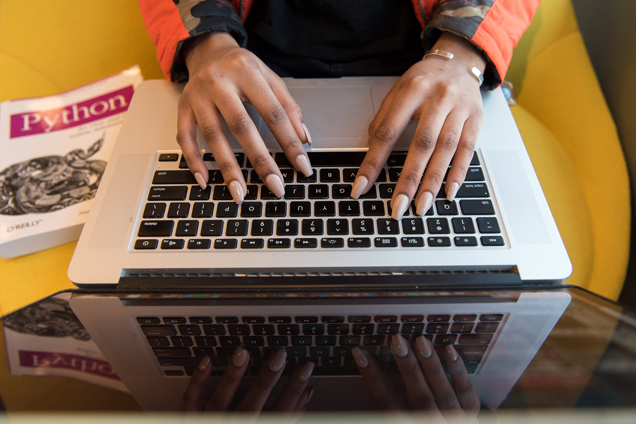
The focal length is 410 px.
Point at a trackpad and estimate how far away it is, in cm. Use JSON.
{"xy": [332, 110], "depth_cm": 38.5}
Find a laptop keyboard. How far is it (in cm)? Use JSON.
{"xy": [309, 209], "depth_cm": 32.0}
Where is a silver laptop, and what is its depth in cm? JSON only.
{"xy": [313, 210], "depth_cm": 32.1}
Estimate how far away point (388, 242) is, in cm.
30.4
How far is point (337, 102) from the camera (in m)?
0.392
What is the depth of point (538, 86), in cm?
46.6
